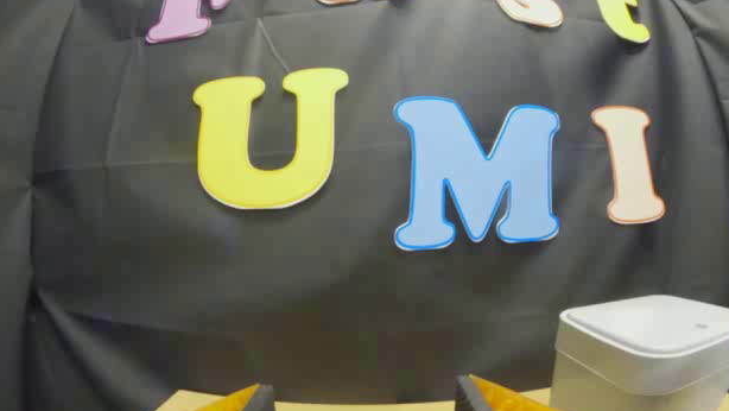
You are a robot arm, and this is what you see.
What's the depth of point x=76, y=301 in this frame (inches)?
23.5 inches.
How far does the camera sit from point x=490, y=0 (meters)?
0.627 meters.
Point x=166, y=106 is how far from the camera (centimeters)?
62.1 centimeters.
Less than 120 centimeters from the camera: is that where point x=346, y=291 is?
Yep.
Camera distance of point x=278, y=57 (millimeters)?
619 millimeters.
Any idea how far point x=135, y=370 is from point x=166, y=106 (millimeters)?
591 millimeters.
